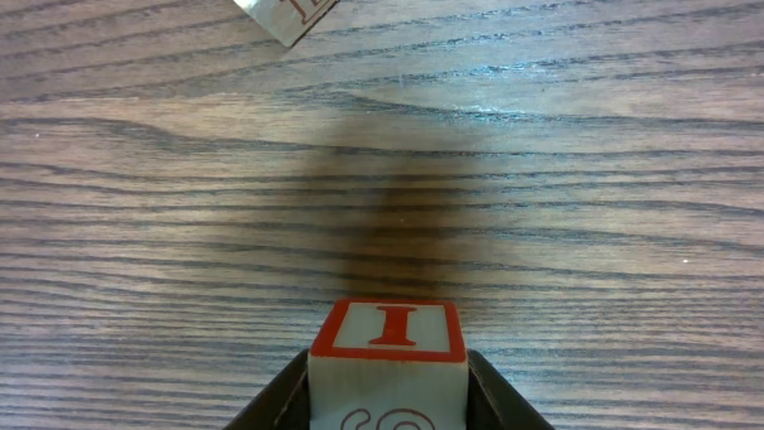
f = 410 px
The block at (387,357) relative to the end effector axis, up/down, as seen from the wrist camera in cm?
up by 1.5 cm
